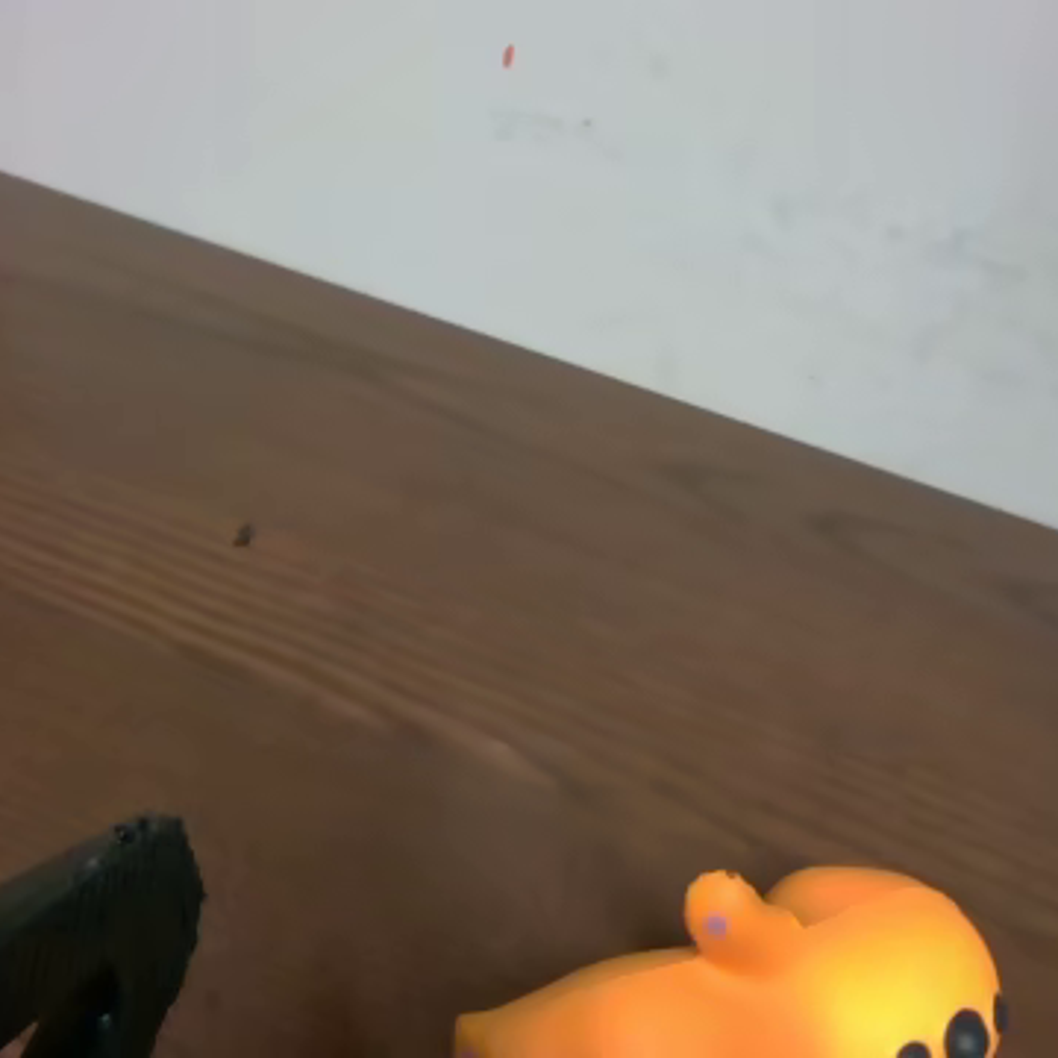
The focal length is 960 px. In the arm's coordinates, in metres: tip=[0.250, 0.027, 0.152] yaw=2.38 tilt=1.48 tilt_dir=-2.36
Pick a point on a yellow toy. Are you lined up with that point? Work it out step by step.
Yellow toy: at (833, 971)
Going straight down, the gripper lands: below the picture
Offset right in the picture ≈ 0.075 m
Offset up in the picture ≈ 0.065 m
Picture right, in the arm's axes = (cos(yaw), sin(yaw)) = (cos(2.38), sin(2.38)) = (-0.724, 0.690)
Picture up, in the arm's axes = (-sin(yaw), cos(yaw)) = (-0.690, -0.724)
Move = offset right · picture right + offset up · picture up = 0.075 · (-0.724, 0.690) + 0.065 · (-0.690, -0.724) = (-0.099, 0.005) m
Goal = tip + move = (0.250, 0.027) + (-0.099, 0.005) = (0.151, 0.032) m
Distance to move = √((-0.099)² + 0.005²) = 0.099 m
Lined up (within 0.02 m)? 0.099 ≥ 0.02, so no
